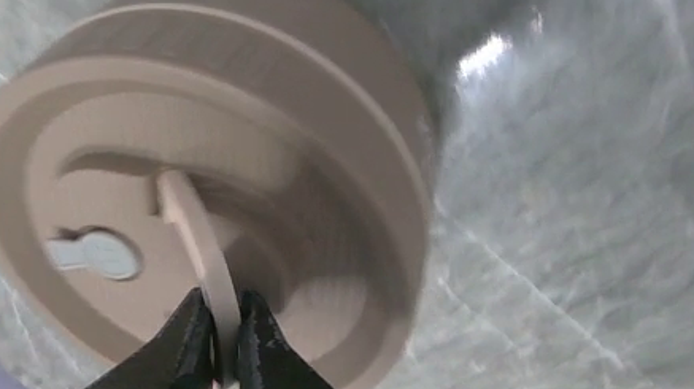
The straight-line distance between the gripper tips and the tan lid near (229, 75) is 5.4 cm.
